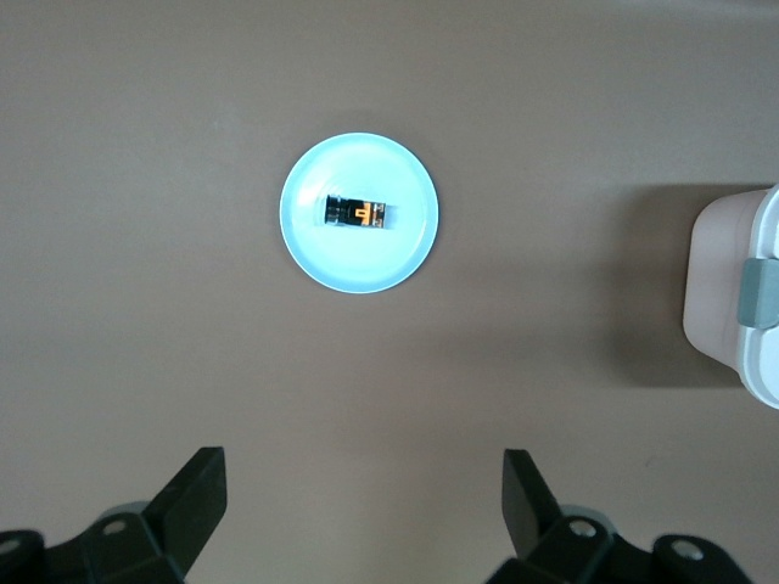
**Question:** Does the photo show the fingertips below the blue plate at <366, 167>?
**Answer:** Yes.

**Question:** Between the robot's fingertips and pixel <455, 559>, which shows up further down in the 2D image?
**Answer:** Pixel <455, 559>.

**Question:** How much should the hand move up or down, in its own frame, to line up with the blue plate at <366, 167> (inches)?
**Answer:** 7.1 inches up.

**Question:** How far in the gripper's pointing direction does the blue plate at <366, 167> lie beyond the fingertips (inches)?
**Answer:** Approx. 16.1 inches.

